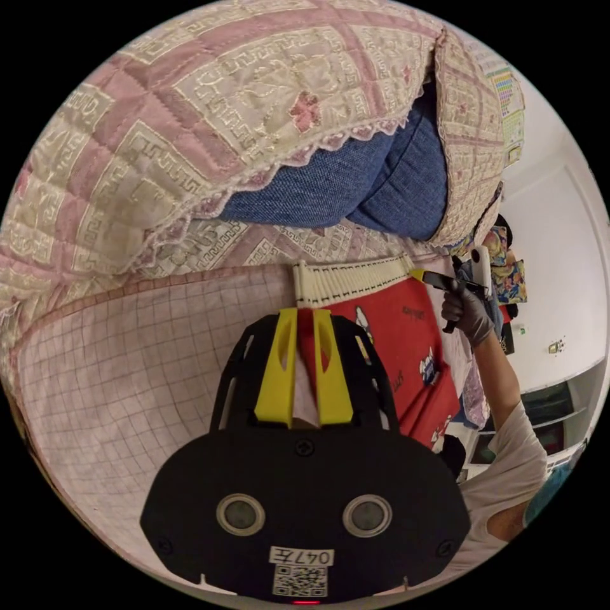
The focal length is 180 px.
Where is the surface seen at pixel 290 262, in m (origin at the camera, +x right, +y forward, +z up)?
(-0.025, 0.268, 0.072)

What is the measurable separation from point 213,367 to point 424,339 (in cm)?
47.2

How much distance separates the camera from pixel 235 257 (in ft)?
0.728

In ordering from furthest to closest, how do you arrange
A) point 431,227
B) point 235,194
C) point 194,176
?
point 431,227 > point 235,194 > point 194,176

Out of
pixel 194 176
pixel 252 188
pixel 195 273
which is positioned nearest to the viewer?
pixel 194 176

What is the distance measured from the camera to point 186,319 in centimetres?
16.9

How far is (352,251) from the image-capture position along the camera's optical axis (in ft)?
1.207

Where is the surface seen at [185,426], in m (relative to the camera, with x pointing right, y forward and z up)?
(-0.126, 0.135, -0.121)

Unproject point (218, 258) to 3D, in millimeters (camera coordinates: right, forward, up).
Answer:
(-113, 209, 65)

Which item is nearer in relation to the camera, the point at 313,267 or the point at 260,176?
the point at 260,176

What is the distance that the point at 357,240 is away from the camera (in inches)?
15.46

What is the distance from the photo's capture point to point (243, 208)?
18.3 cm

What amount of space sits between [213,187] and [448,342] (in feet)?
2.527

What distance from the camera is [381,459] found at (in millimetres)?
41

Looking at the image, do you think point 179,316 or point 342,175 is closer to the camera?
point 179,316

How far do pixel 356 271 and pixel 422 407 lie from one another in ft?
1.145

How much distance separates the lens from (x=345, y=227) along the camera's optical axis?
388mm

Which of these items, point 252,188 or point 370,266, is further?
point 370,266

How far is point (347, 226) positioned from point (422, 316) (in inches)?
12.19

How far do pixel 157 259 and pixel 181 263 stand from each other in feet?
0.104

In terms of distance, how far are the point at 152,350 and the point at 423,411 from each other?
1.649 feet

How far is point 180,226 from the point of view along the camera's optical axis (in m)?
0.130

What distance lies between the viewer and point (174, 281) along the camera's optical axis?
171 millimetres
